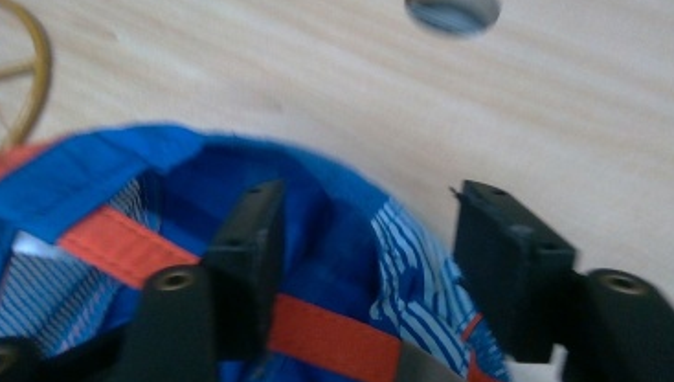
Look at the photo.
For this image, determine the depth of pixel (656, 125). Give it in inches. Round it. 7 inches.
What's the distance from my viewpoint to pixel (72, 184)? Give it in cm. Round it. 9 centimetres.
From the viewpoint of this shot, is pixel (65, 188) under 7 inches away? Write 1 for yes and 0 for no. 1
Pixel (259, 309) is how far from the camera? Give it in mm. 70 millimetres.
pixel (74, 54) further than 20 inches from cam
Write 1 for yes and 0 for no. 0
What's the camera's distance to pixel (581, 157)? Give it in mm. 170 millimetres.
